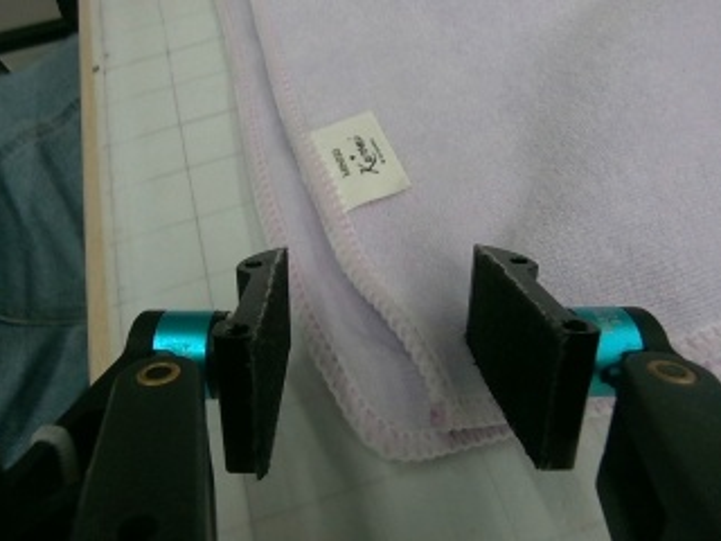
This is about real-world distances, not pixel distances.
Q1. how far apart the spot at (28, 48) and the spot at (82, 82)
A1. 1367mm

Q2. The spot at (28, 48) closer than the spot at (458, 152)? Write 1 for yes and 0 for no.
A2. 0

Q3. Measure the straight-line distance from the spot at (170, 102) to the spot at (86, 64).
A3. 43mm

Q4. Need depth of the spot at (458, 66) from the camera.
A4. 155mm

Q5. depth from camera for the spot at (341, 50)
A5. 163mm

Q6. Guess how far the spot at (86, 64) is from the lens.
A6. 167mm

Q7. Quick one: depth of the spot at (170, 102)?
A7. 154mm

